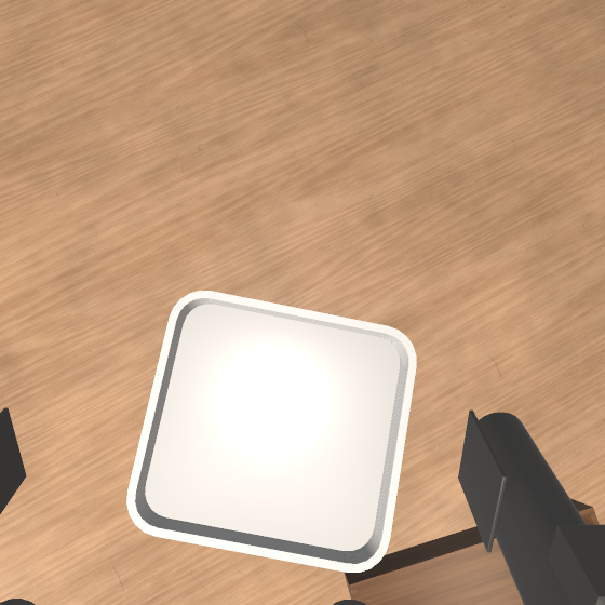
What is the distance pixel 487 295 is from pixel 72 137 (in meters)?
0.333

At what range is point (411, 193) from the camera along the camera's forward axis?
1.293 feet

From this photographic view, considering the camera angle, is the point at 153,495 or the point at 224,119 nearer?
the point at 153,495

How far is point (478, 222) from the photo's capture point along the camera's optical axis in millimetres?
394

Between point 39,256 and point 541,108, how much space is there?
15.87 inches

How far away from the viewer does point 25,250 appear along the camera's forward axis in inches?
14.59

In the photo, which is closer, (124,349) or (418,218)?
(124,349)

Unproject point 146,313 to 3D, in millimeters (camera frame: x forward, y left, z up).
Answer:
(368, 112, -8)

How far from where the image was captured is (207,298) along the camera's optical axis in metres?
0.346

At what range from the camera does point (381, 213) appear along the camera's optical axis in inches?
15.37

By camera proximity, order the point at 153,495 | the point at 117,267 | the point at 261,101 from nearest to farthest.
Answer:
1. the point at 153,495
2. the point at 117,267
3. the point at 261,101

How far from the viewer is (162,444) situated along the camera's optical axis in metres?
0.351

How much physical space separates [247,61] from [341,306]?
208 millimetres

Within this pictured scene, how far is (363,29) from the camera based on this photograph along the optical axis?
1.360 ft

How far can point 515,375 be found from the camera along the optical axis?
376 mm

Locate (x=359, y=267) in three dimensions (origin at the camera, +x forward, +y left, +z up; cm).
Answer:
(38.2, -4.2, 2.6)

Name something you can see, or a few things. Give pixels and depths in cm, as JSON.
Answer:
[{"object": "tray", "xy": [274, 432], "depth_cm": 35.7}]

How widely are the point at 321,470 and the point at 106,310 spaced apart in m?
0.189
